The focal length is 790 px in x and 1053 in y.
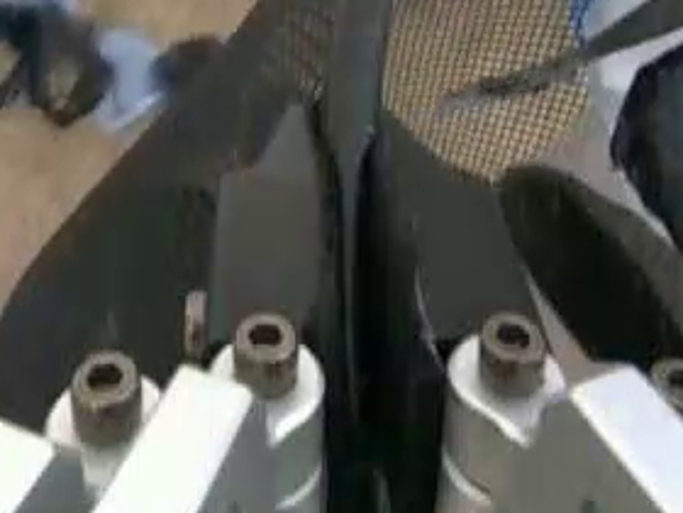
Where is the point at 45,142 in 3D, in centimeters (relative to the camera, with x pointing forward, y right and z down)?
(44.8, -17.4, -5.0)

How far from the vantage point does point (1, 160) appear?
1.423 feet

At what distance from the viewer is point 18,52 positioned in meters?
0.438

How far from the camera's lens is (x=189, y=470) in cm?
7.3

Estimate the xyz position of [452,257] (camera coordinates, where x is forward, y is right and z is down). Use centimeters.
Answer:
(10.5, 1.4, 0.0)

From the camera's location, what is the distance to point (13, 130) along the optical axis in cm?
43.9

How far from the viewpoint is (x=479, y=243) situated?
0.107 m

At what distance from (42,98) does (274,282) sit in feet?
1.281

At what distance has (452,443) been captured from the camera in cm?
9.4

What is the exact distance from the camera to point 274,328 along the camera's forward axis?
3.65 inches

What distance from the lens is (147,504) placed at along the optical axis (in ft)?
0.229

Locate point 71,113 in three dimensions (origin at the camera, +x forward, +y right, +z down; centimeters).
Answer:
(45.5, -16.1, -6.3)

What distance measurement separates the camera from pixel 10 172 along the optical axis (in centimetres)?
43.6
